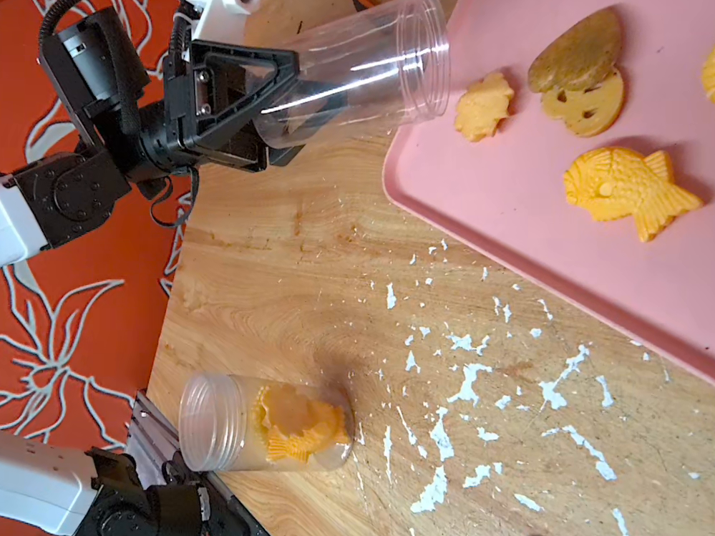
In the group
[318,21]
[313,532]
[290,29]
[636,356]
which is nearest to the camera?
[636,356]

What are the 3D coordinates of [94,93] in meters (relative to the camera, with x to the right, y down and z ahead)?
(-0.218, -0.134, 0.374)

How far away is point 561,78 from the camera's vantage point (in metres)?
0.307

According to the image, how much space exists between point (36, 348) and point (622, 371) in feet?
2.433

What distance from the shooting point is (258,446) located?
13.10 inches

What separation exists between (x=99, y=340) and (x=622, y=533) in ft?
2.368

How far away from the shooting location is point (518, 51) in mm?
358

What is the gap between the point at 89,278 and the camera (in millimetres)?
707

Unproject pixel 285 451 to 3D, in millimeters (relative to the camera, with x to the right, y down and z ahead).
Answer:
(-56, 128, 350)

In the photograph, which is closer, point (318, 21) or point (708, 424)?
point (708, 424)

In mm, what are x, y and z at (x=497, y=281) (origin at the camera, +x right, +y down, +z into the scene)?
(88, 9, 329)

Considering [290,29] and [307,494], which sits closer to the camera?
[307,494]

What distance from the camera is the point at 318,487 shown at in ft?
1.333

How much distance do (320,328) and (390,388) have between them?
10.4 cm

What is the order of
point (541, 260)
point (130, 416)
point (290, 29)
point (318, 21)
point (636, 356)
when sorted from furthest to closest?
1. point (130, 416)
2. point (290, 29)
3. point (318, 21)
4. point (541, 260)
5. point (636, 356)

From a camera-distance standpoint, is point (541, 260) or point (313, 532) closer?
point (541, 260)

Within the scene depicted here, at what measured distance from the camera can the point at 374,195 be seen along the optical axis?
0.438 metres

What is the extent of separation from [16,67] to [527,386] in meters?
0.739

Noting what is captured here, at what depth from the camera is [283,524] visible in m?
0.427

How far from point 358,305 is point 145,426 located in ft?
1.581

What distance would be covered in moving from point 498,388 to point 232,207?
1.468 ft

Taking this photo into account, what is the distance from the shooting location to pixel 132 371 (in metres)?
0.760

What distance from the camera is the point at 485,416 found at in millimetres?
313
